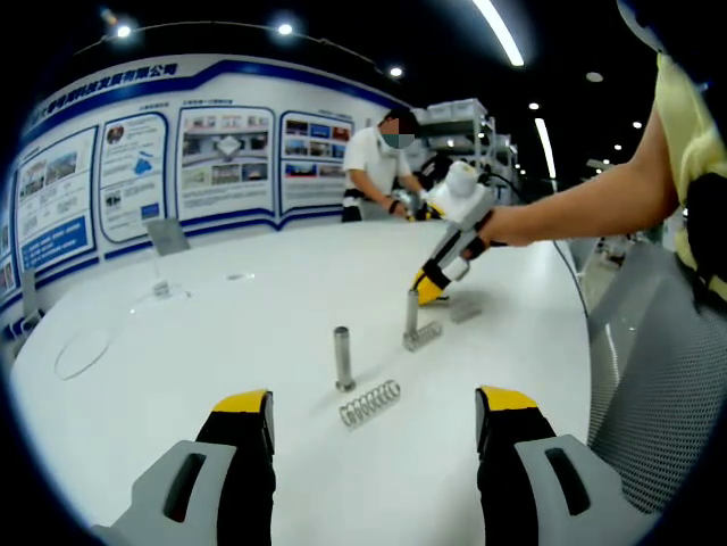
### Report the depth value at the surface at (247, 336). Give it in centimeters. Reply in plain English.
By my estimate, the surface at (247, 336) is 25.9 cm from the camera.

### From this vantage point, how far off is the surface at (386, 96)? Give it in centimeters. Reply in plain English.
The image puts the surface at (386, 96) at a depth of 261.6 cm.

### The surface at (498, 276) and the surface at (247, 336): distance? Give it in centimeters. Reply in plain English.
The surface at (498, 276) and the surface at (247, 336) are 48.0 cm apart.

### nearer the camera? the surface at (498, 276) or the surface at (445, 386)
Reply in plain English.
From the camera's viewpoint, the closer of the surface at (498, 276) and the surface at (445, 386) is the surface at (445, 386).

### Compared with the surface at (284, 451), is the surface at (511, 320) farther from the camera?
yes

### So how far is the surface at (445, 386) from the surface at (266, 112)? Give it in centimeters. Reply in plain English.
Taking depth into account, the surface at (445, 386) and the surface at (266, 112) are 250.0 cm apart.

